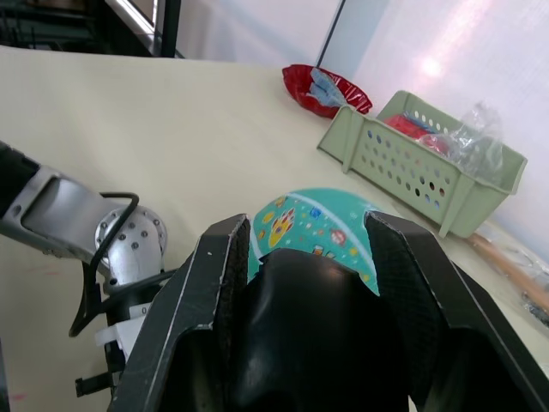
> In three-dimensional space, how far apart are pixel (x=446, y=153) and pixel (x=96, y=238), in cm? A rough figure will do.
52
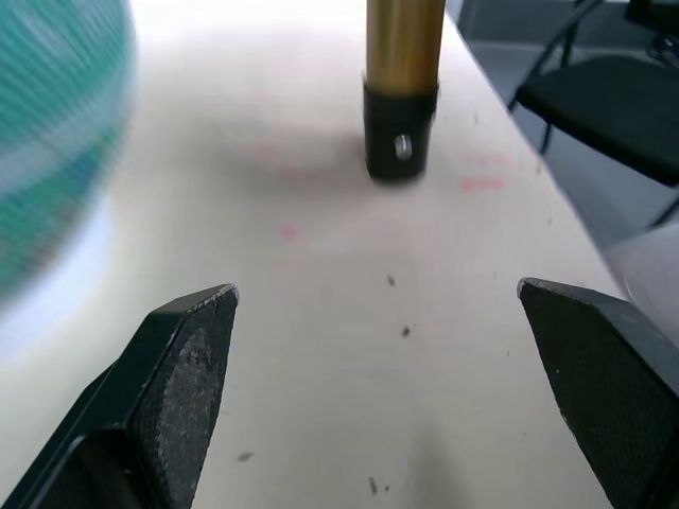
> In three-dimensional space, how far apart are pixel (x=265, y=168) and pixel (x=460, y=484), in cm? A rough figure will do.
15
